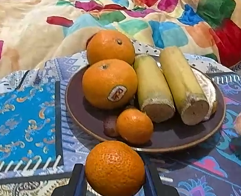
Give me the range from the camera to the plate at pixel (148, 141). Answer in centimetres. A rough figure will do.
18 centimetres.
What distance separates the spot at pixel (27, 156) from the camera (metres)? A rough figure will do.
0.18 metres.
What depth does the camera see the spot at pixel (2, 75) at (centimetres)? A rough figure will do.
41 centimetres.
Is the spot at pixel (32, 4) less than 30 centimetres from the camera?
No.
